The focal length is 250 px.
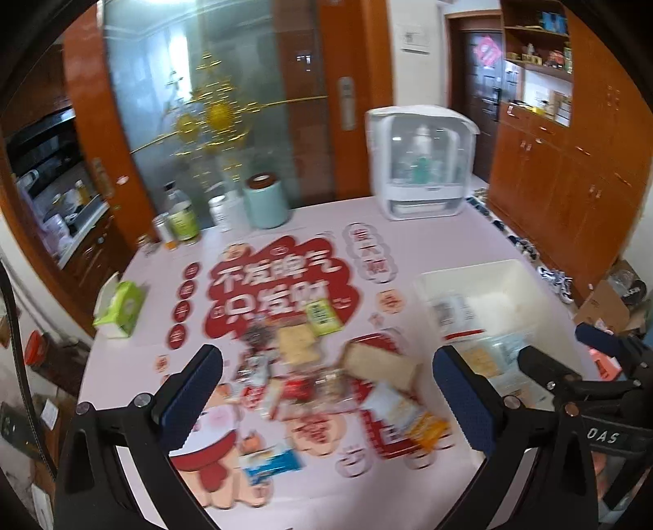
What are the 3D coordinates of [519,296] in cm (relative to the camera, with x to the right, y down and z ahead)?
(38.3, 3.9, 38.5)

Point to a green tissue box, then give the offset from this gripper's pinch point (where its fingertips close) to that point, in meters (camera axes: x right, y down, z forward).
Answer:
[121,306], offset (-0.464, 0.034, 0.300)

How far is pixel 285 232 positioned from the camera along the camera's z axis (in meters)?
0.654

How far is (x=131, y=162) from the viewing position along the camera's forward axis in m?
0.524

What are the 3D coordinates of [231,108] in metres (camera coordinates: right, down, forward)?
(-0.249, -0.447, 0.525)

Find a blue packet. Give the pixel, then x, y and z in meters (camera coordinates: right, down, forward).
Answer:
[272, 463], at (-0.073, 0.261, 0.273)

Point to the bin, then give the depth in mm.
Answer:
(482, 298), 431 mm

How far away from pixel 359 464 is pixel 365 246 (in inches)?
17.81

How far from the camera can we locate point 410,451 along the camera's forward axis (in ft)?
0.883

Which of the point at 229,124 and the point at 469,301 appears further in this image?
the point at 229,124

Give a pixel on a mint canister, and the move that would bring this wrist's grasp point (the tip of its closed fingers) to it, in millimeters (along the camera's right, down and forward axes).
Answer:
(265, 200), offset (-151, -230, 483)

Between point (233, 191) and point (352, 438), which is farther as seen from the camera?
point (233, 191)

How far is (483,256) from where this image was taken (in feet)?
1.703

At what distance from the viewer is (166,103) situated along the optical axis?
1.518 feet

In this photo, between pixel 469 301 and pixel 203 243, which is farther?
pixel 203 243

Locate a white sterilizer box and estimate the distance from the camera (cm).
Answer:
(420,163), 55.4 cm

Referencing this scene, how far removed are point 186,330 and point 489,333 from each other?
0.588 metres

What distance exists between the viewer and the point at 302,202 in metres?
0.788

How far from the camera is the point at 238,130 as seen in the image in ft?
1.887

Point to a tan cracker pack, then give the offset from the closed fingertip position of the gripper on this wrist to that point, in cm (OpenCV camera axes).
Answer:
(380, 363), offset (8.5, 9.9, 23.2)

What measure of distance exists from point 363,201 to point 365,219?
0.331 feet

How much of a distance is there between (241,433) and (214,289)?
1.071 ft

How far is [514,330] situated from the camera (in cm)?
36.9
